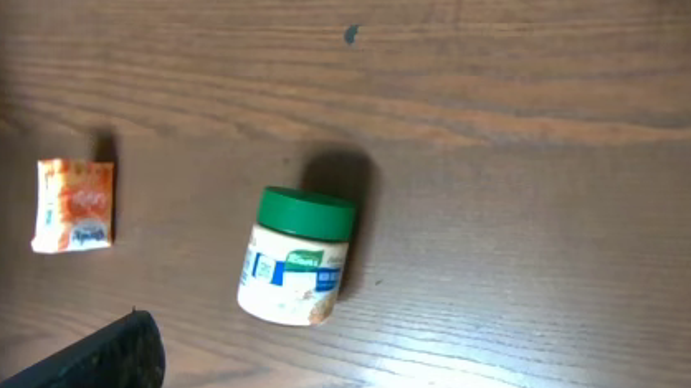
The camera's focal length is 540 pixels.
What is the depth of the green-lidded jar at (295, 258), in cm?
35.3
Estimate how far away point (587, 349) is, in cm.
35.4
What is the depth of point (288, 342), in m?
0.415
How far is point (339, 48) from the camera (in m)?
0.420
